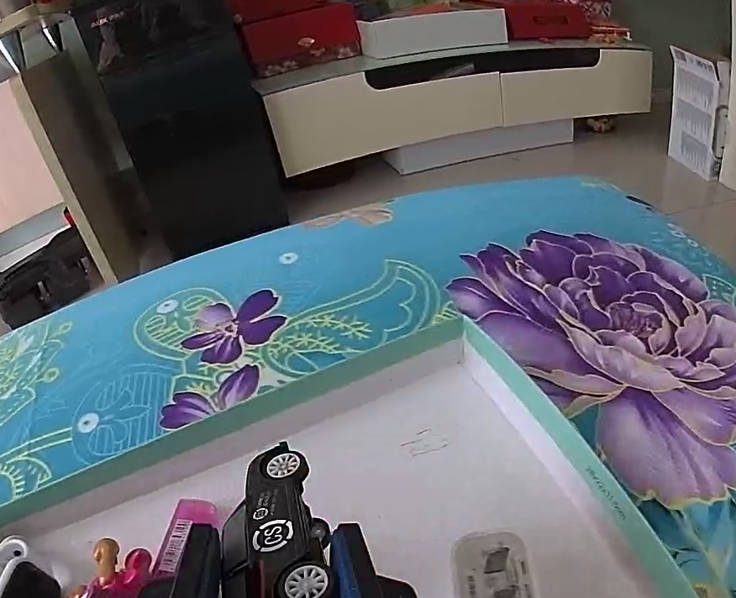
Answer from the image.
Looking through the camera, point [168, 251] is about 124.7 cm away.
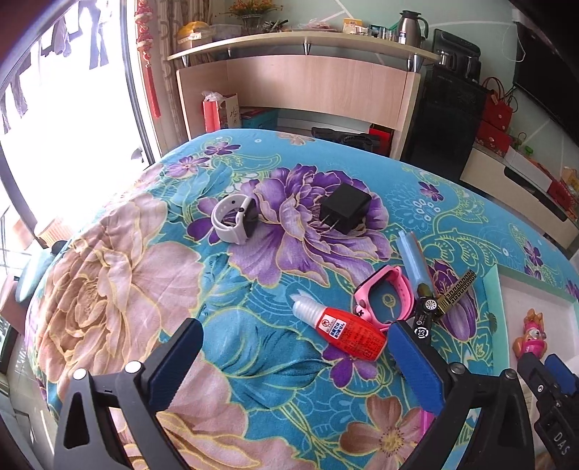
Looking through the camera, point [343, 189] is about 24.4 cm away.
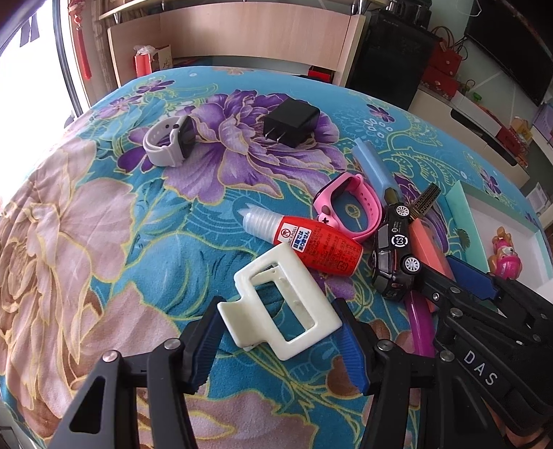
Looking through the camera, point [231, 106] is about 24.2 cm away.
